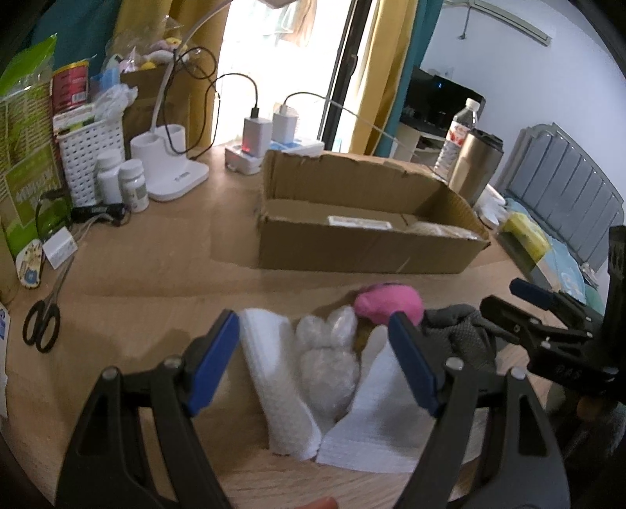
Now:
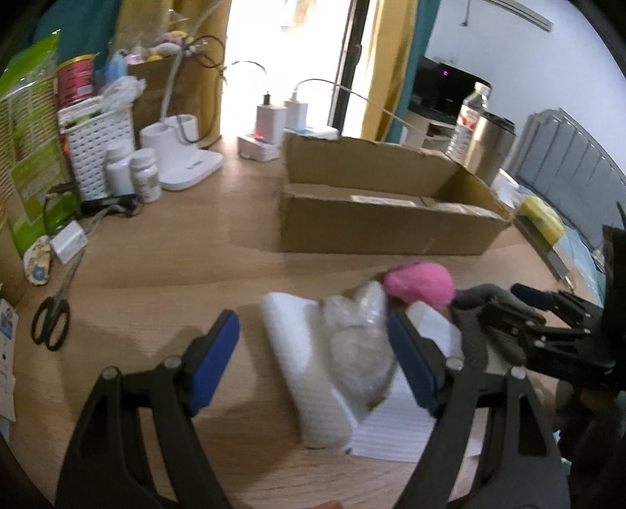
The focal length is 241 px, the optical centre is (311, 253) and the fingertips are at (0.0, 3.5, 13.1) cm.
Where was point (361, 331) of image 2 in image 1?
[330, 352]
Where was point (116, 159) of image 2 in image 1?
[106, 168]
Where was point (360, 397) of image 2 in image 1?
[325, 412]
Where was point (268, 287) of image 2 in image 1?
[244, 303]
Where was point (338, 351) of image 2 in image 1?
[307, 368]
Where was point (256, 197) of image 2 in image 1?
[238, 211]
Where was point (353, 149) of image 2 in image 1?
[334, 168]
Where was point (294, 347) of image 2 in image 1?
[266, 361]
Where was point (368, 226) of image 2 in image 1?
[341, 247]
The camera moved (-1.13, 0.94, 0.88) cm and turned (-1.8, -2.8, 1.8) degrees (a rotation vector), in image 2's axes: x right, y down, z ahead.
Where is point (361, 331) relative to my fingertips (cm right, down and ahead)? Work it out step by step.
Match in image 1: (330, 352)
Lens distortion: too large to triangulate
Estimated depth ≈ 12.7 cm
Right of the camera ≈ 2.8 cm
Down from the camera ≈ 4.4 cm
Offset = (right, down, depth) - fingertips = (2.8, 4.4, 12.7) - (0.0, 3.5, 13.1) = (2.8, 0.9, -0.4) cm
Is that point where the fingertips would close? maybe
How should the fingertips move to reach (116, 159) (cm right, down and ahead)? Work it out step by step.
Match in image 1: (106, 168)
Lens distortion: too large to triangulate
Estimated depth ≈ 19.0 cm
Right of the camera ≈ -22.1 cm
Down from the camera ≈ -10.7 cm
Offset = (right, down, depth) - fingertips = (-22.1, -10.7, 19.0) - (0.0, 3.5, 13.1) = (-22.1, -14.2, 5.9) cm
Is that point where the fingertips would close? no
